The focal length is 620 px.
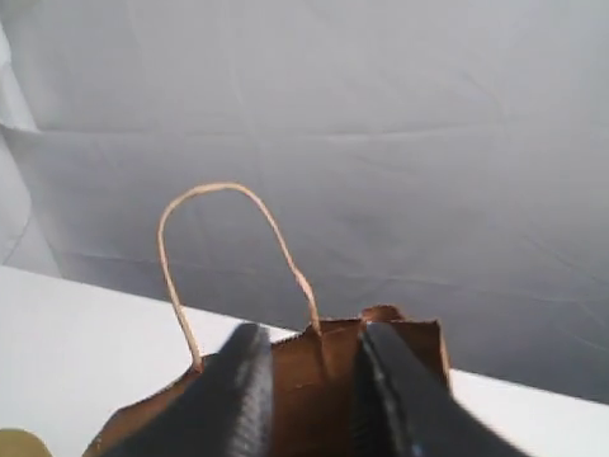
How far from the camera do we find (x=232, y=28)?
2.676 feet

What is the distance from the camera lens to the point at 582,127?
74.1 centimetres

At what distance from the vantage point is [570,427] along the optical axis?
1.993 ft

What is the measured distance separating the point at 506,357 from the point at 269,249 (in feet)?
1.362

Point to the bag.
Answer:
(331, 418)

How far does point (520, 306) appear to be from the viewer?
0.920 meters

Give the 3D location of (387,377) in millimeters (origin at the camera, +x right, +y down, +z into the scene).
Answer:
(12, 22, 92)

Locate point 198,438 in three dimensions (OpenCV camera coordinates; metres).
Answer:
(-0.013, 0.025, 0.075)

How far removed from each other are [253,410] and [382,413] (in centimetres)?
1.8

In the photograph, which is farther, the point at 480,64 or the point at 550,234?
the point at 550,234

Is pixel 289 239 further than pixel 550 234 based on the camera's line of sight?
Yes

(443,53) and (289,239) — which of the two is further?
(289,239)

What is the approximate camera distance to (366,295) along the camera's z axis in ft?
3.403

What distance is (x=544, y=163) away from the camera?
0.784 meters

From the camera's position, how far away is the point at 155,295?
123.8 cm

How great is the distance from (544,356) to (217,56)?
65.1 cm

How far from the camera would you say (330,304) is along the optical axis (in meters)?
1.076

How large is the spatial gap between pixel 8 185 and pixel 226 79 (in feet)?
1.649
